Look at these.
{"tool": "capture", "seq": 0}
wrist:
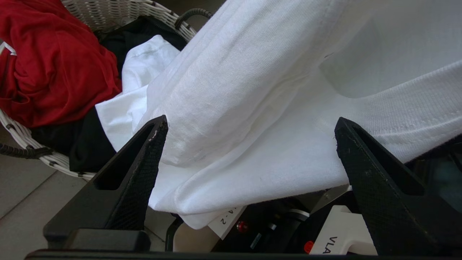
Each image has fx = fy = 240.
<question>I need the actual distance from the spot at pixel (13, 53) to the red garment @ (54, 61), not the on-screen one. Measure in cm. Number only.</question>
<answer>6.1</answer>
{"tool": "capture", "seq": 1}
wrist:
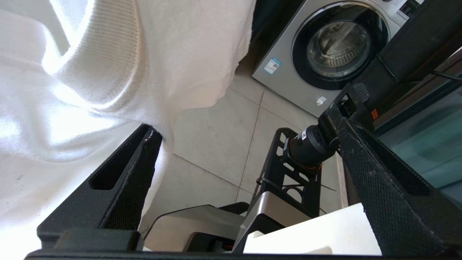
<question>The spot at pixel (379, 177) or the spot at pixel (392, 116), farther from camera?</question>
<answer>spot at pixel (392, 116)</answer>
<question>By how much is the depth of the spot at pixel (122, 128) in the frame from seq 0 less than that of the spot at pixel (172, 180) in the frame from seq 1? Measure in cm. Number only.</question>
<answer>51.9</answer>
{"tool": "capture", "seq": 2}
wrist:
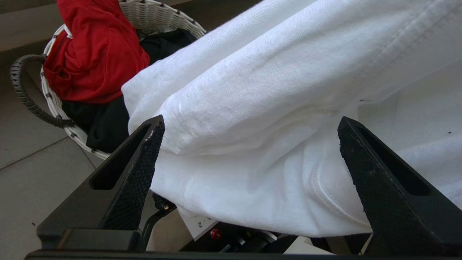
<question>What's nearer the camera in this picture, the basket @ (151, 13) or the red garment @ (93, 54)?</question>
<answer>red garment</answer>
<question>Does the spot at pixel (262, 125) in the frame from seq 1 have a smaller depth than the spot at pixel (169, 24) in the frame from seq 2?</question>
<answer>No</answer>
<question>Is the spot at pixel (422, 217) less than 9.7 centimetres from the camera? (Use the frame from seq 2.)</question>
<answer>Yes</answer>
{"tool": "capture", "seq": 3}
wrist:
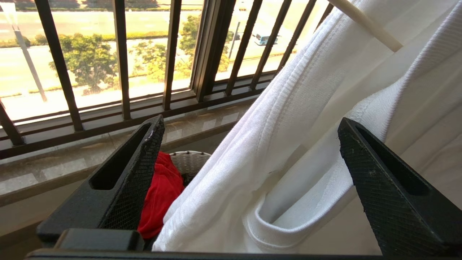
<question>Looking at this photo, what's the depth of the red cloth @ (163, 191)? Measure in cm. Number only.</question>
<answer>53.7</answer>
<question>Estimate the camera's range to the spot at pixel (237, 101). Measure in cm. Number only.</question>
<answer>97.8</answer>
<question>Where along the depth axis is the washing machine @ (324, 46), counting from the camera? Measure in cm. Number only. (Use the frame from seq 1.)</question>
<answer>142.3</answer>
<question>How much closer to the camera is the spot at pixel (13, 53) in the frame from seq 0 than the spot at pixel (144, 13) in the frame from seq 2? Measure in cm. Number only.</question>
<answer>18.1</answer>
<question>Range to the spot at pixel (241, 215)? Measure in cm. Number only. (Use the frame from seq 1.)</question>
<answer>67.2</answer>
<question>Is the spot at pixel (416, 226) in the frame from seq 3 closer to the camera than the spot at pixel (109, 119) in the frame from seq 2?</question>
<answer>Yes</answer>
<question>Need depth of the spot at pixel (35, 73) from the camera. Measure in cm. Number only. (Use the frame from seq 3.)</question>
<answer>49.4</answer>
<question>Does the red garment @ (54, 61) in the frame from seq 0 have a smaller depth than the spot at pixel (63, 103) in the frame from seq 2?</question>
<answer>Yes</answer>
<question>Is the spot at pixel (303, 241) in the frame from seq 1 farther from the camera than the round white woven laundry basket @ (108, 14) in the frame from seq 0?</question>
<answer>No</answer>
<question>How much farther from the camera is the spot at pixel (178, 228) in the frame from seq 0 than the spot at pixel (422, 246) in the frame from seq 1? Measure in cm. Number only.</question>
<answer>43.2</answer>
